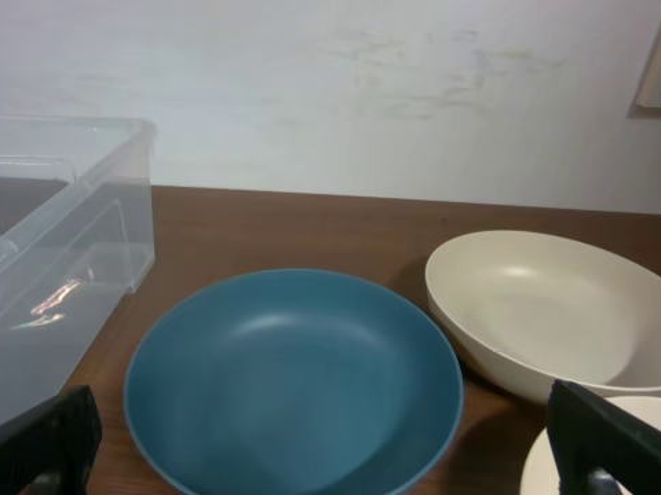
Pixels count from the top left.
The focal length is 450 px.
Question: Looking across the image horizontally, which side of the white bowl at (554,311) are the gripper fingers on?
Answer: Left.

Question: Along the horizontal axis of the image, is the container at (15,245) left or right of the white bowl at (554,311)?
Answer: Left.

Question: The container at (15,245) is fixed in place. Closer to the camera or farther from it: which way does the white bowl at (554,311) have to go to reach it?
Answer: Closer.

